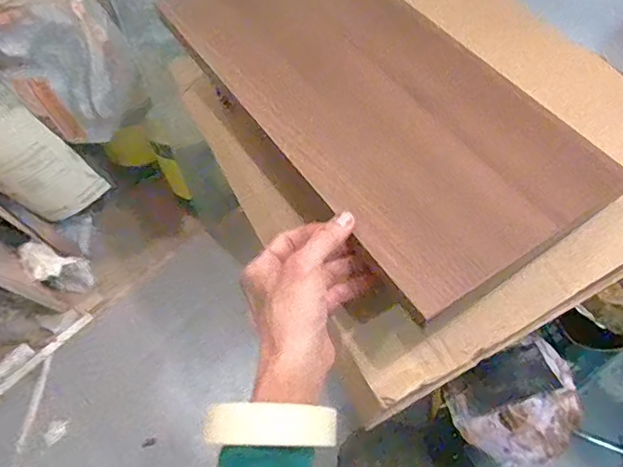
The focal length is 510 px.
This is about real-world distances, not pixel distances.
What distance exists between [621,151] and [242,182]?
423 millimetres

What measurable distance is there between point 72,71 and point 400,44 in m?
0.592

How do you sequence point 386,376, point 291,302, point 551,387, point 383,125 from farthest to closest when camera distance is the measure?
point 551,387
point 383,125
point 386,376
point 291,302

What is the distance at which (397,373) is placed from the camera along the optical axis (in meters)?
0.433

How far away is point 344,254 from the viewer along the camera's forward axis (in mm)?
433

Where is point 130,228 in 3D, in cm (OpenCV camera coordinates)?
(-37.8, -1.2, 113.2)

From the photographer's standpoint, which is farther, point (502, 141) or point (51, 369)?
point (51, 369)

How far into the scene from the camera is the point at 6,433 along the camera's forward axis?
3.009ft

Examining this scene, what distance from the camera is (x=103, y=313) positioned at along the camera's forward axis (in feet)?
3.337

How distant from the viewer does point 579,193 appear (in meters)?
0.444

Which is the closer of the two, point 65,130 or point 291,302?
point 291,302

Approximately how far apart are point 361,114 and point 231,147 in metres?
0.166

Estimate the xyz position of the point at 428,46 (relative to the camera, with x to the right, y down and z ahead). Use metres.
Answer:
(0.134, -0.212, 0.558)

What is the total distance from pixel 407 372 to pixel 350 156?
7.73 inches

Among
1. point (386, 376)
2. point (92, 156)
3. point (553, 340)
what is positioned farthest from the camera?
point (92, 156)

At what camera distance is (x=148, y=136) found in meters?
1.042

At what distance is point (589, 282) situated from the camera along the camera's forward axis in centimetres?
44.0

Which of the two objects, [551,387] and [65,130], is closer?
[551,387]

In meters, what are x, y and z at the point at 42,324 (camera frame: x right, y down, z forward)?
(-0.489, 0.167, 1.007)

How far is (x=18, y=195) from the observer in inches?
42.38

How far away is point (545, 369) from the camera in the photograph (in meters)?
0.654

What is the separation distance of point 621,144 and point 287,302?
425 mm

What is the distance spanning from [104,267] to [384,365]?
0.803 meters
